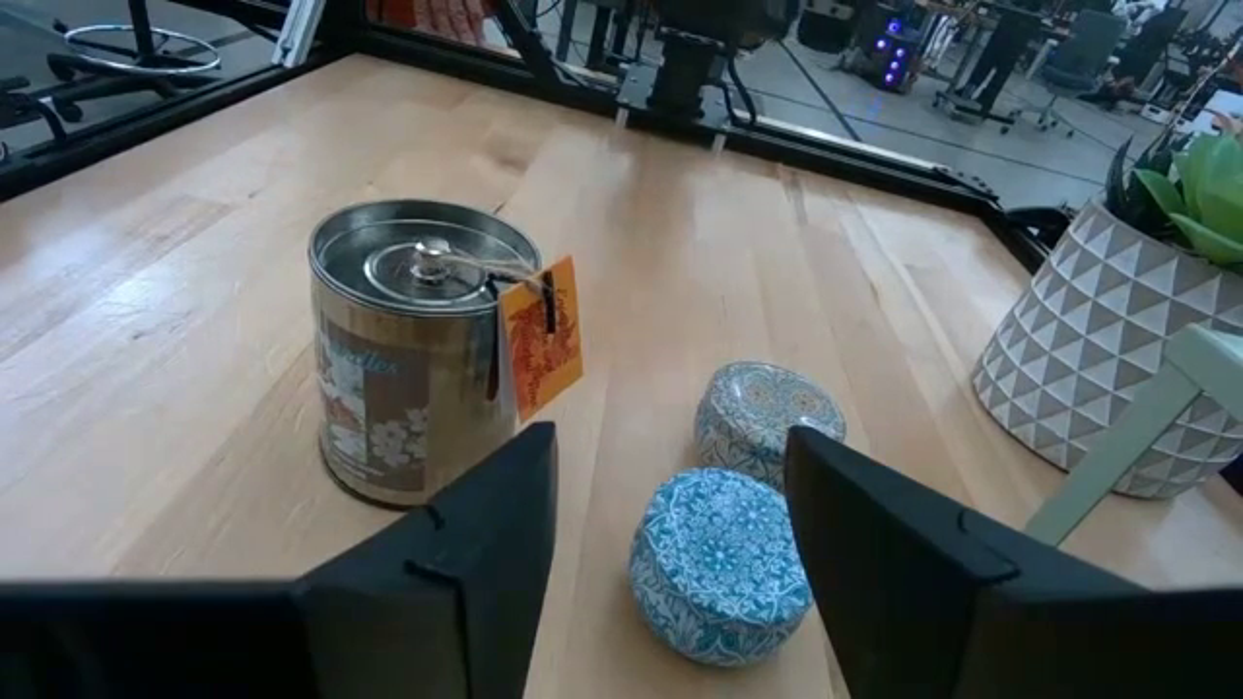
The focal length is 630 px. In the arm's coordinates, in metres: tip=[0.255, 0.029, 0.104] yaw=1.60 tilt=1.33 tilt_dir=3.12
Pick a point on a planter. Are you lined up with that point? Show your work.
Planter: pixel (1119, 290)
Going straight down, the gripper lands: below the picture
Offset right in the picture: about 0.250 m
Offset up in the picture: about 0.191 m
Picture right, in the arm's axes = (cos(yaw), sin(yaw)) = (cos(1.60), sin(1.60)) = (-0.029, 1.000)
Picture up, in the arm's axes = (-sin(yaw), cos(yaw)) = (-1.000, -0.029)
Move = offset right * picture right + offset up * picture up = 0.250 * (-0.029, 1.000) + 0.191 * (-1.000, -0.029) = (-0.198, 0.244) m
New position = tip + move = (0.255, 0.029) + (-0.198, 0.244) = (0.057, 0.273) m
Length of the move = sqrt((-0.198)^2 + 0.244^2) = 0.314 m
Lined up (within 0.02 m)? 0.314 >= 0.02, so no
